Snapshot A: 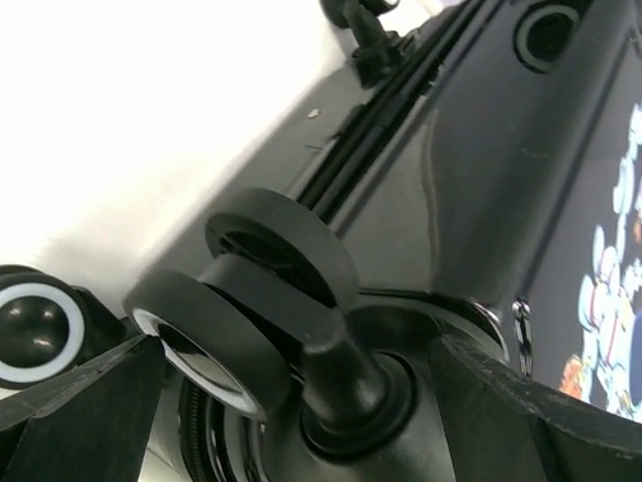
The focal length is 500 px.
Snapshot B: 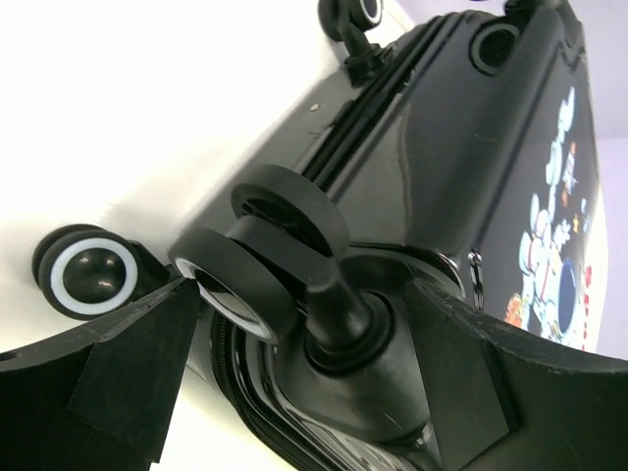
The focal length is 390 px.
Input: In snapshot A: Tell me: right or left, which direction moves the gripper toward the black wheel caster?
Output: left
